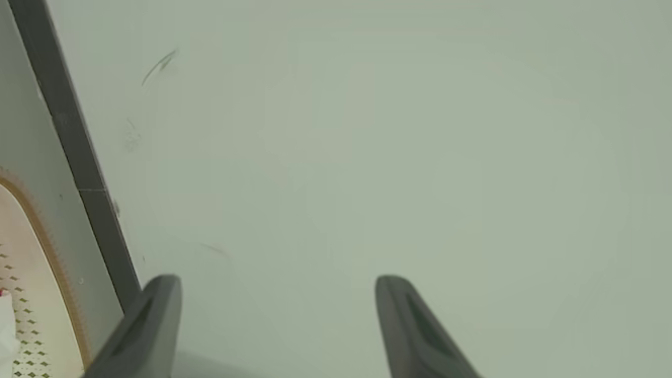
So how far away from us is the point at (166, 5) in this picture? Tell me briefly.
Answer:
That's 535 millimetres.
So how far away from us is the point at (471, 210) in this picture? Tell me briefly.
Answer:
That's 598 millimetres.
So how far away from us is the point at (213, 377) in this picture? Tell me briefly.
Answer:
That's 804 millimetres.
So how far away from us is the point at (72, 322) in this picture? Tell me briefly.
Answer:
That's 432 millimetres.
